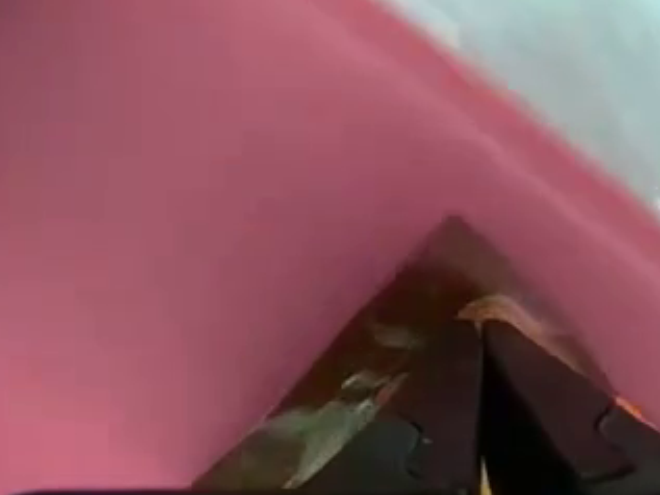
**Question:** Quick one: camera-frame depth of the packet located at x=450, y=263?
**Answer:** About 4.8 inches.

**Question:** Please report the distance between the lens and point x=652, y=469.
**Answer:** About 2.3 inches.

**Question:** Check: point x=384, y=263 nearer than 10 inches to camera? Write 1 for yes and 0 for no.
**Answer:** 1

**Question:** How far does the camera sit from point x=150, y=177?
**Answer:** About 5.2 inches.

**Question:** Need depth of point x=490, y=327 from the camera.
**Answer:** About 3.9 inches.

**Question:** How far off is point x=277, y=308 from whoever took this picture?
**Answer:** About 5.2 inches.

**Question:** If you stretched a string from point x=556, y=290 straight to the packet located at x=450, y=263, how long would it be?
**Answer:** About 0.8 inches.

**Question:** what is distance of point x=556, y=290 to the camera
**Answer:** About 4.6 inches.

